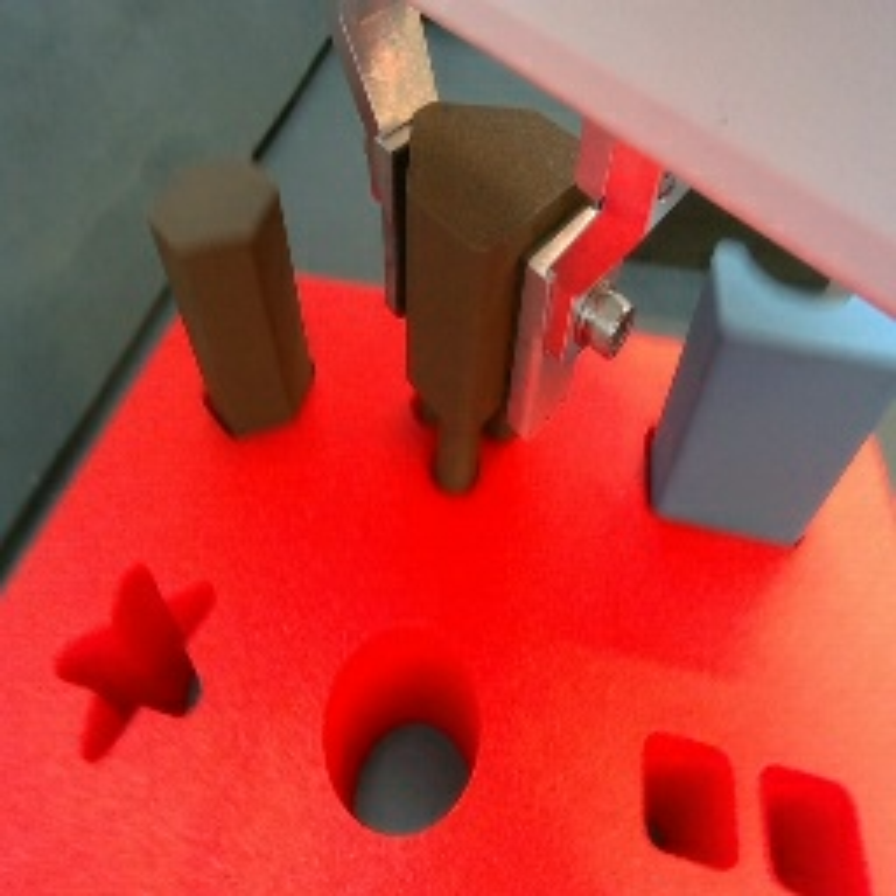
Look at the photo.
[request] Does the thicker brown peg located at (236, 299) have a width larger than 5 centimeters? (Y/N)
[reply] N
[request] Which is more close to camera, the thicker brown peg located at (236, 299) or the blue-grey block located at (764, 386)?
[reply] the blue-grey block
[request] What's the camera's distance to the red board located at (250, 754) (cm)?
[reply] ~12.1 centimeters
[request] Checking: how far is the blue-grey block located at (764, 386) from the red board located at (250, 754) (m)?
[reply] ~0.129 meters
